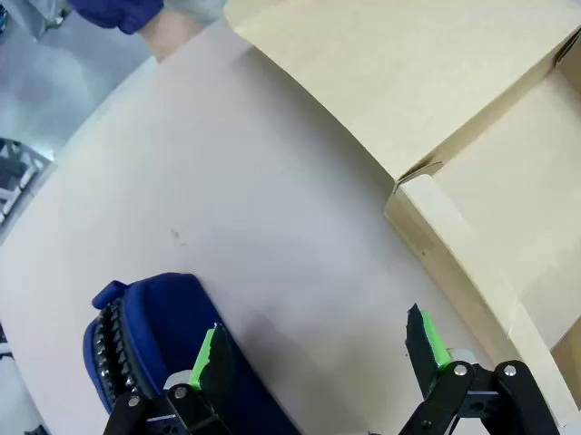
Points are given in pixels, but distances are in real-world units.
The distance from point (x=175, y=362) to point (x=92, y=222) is 19.3 cm.
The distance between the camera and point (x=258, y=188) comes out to 26.2 cm.
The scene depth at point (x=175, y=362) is 17.3 cm.
